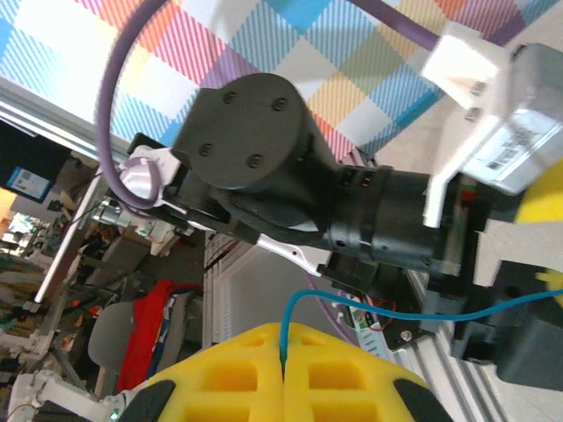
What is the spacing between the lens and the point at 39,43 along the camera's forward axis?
52.9cm

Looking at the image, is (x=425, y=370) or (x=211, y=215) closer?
(x=211, y=215)

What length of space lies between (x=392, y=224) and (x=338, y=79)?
19.97 inches

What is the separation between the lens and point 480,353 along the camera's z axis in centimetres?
17.1

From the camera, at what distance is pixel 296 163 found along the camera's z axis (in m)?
0.14

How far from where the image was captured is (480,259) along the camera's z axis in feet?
1.48

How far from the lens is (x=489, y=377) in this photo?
1.279 ft

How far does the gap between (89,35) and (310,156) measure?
54.6 centimetres

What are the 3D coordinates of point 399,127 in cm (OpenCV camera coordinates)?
(25.5, -17.6, 71.6)

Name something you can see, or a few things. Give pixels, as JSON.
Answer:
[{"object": "blue cable", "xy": [387, 314]}]

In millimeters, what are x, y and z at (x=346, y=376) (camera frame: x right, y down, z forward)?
(14, 35, 72)

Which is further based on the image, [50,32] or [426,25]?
[426,25]

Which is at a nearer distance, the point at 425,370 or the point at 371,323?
the point at 425,370

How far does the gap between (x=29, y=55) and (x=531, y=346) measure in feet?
2.31

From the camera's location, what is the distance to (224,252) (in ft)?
3.29

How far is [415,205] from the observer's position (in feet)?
0.59

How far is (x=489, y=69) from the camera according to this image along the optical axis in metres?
0.14
